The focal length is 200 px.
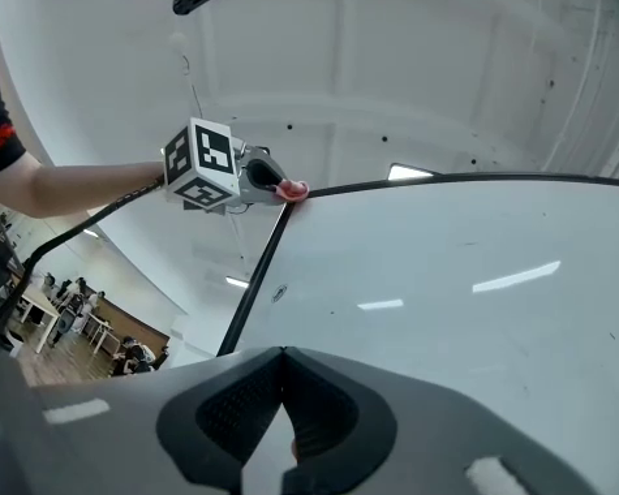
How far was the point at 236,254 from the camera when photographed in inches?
157.32

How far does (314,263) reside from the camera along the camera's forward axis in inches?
10.17

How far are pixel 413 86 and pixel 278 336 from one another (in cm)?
249.6

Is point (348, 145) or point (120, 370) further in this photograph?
point (120, 370)

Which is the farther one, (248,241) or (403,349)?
(248,241)

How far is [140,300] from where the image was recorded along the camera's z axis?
4243mm

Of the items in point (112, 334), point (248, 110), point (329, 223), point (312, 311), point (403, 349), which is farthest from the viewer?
point (112, 334)

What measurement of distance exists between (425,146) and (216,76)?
8.385 feet

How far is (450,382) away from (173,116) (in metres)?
3.388

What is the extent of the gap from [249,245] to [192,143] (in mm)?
3680

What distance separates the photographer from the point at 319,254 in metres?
0.266

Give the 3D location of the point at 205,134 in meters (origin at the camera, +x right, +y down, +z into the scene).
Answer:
(-0.108, -0.122, 0.176)

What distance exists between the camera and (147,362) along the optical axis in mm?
2971

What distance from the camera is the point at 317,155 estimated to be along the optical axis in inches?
94.27

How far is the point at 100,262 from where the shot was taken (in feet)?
13.305

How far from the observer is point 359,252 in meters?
0.250

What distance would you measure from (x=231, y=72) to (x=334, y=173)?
69.87 inches

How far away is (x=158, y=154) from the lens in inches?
99.74

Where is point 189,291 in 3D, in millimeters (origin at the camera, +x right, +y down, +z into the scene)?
(-2901, 1070, 4203)

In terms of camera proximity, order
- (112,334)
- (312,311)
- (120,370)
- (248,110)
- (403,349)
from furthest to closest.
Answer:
(112,334) → (120,370) → (248,110) → (312,311) → (403,349)

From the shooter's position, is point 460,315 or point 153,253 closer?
point 460,315

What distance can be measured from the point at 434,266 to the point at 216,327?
5044 mm

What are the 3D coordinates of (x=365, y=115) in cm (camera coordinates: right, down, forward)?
(64.5, -144.6, 194.0)
